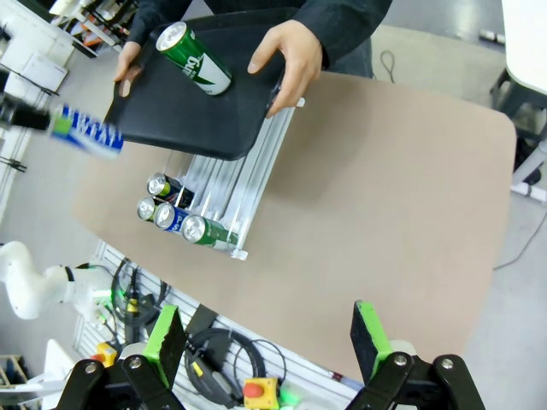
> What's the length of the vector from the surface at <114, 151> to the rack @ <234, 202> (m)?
About 0.295 m.
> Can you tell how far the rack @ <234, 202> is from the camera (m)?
About 0.671 m.
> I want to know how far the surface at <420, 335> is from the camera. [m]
About 0.484 m.
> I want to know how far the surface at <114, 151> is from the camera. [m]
About 0.437 m.
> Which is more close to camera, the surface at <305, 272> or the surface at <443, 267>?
The surface at <443, 267>.
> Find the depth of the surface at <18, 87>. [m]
About 2.771 m.
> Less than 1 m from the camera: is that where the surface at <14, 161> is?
No.
